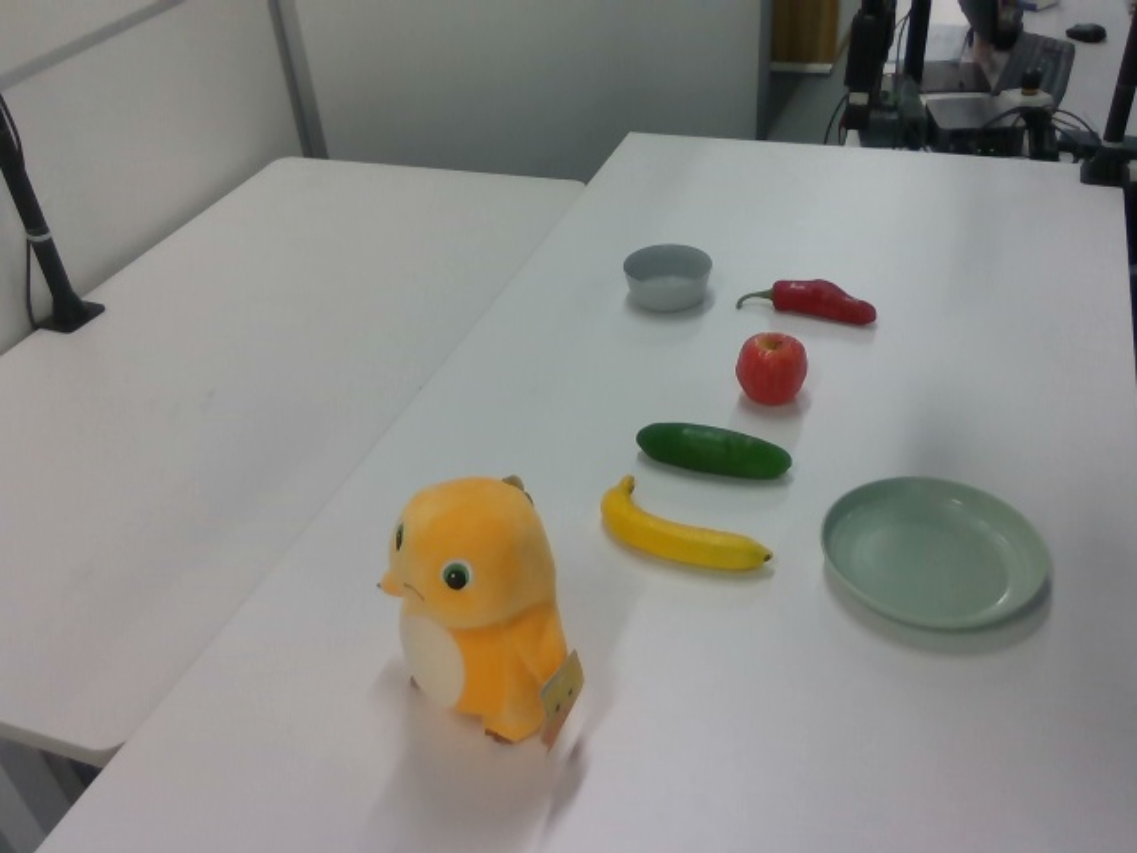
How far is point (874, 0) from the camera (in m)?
0.956
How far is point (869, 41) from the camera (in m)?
0.946
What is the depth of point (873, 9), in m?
0.960
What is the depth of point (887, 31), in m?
0.979
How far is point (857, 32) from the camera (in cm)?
94.5
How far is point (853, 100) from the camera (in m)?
0.988
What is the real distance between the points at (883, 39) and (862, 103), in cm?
5.8
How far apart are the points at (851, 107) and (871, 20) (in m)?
0.080
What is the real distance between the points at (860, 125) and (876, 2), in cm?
10.5
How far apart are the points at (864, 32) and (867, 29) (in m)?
0.004
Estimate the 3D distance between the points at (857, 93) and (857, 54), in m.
0.041
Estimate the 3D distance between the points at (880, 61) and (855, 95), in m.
0.035
